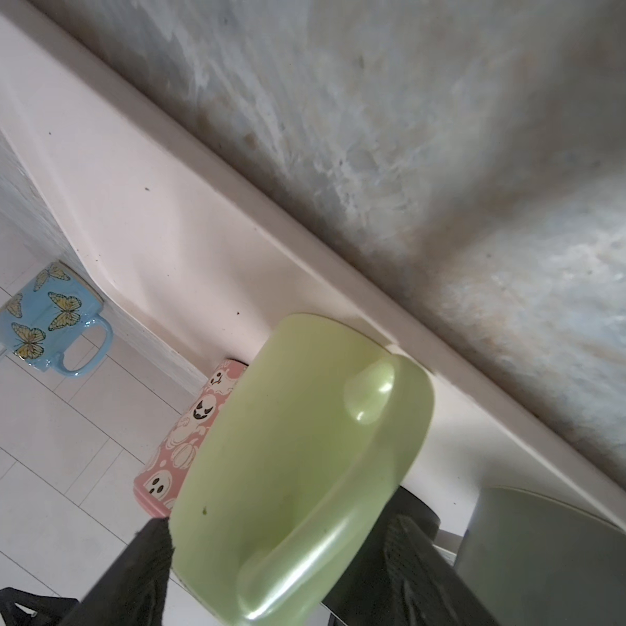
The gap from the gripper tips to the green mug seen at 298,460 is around 0.030m.
